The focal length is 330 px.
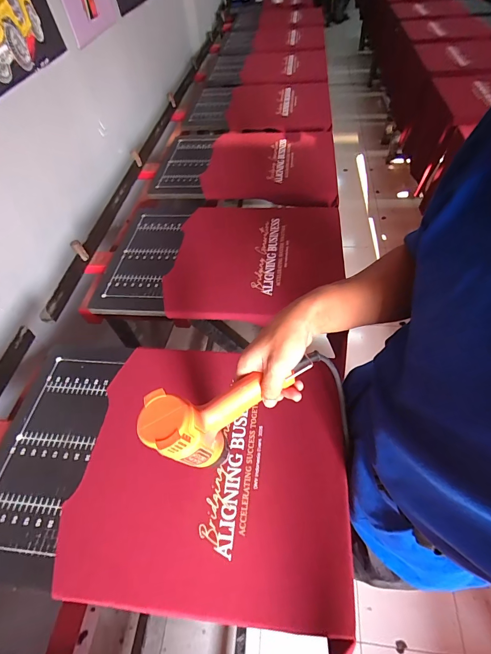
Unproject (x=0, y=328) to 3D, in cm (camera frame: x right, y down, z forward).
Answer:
(-58.0, 0.3, 80.1)

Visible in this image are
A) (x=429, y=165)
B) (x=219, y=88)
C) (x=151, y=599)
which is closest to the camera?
(x=151, y=599)

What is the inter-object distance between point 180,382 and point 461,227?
538mm

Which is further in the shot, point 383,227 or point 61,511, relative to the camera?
point 383,227

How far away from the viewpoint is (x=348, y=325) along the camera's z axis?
0.433 metres

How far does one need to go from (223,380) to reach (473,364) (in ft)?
1.525

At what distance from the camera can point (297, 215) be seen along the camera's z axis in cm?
96.7

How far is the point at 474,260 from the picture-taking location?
0.833 ft

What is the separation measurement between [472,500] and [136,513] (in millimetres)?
462

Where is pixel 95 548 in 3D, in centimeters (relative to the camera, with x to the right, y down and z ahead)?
(-22.0, 32.6, 49.8)

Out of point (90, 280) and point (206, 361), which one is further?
point (90, 280)

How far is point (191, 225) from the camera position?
3.079 feet

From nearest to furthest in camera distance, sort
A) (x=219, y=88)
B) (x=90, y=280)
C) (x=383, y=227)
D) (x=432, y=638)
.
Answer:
1. (x=90, y=280)
2. (x=432, y=638)
3. (x=219, y=88)
4. (x=383, y=227)

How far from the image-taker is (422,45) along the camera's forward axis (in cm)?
179.2

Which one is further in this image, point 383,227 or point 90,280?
point 383,227

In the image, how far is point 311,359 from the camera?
1.348 ft

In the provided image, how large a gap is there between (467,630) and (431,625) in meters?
0.109

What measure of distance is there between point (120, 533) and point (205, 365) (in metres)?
0.306

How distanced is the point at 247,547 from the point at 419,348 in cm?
37.5

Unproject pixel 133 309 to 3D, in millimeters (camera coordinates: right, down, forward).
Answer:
(-259, -42, 779)

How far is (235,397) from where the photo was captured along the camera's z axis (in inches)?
15.63

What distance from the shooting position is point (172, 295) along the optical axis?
2.594 feet

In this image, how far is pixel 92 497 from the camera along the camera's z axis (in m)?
0.539
